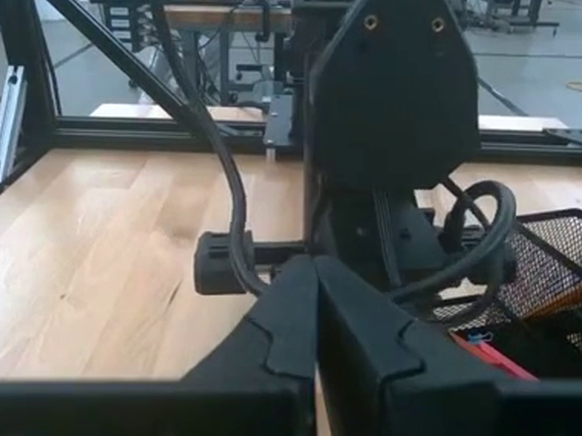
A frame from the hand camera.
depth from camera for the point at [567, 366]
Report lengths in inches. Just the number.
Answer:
12.1
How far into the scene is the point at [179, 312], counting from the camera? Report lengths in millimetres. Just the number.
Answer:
380
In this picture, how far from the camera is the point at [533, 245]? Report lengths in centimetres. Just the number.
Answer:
31.5
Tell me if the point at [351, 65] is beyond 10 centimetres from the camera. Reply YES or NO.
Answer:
YES
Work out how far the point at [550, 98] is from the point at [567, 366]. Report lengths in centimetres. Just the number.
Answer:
344.3
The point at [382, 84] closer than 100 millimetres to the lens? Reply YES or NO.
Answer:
NO
